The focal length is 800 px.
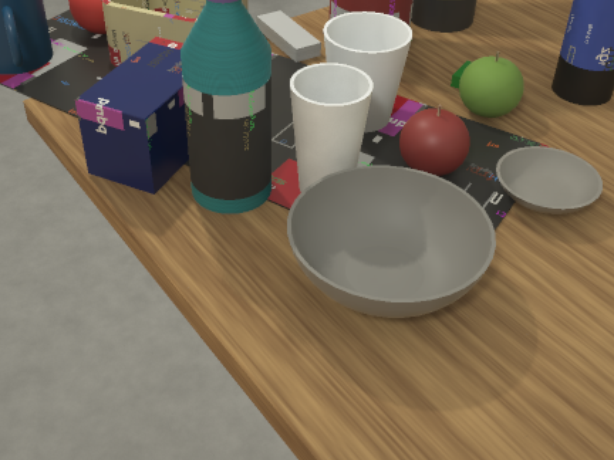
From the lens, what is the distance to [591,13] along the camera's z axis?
0.75 m

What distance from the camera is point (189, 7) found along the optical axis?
0.89m

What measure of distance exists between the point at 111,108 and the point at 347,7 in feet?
0.97

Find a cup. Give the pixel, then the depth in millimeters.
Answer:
(373,63), 697 millimeters

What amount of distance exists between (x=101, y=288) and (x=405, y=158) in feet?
4.21

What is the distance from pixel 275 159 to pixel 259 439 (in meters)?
0.95

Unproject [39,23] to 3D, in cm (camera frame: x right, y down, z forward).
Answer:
(-27.8, -21.5, 81.1)

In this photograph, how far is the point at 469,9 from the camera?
2.993ft

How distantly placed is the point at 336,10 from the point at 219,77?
0.29 meters

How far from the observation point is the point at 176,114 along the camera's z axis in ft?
2.20

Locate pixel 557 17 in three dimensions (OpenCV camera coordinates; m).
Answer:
(0.300, -0.254, 0.955)

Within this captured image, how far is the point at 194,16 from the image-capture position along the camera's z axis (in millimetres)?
893

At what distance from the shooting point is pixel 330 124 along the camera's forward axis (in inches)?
24.10

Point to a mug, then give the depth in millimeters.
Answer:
(7, 19), 759 millimeters

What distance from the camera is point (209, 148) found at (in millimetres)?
620

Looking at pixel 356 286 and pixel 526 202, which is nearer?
pixel 356 286

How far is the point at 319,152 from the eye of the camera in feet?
2.08
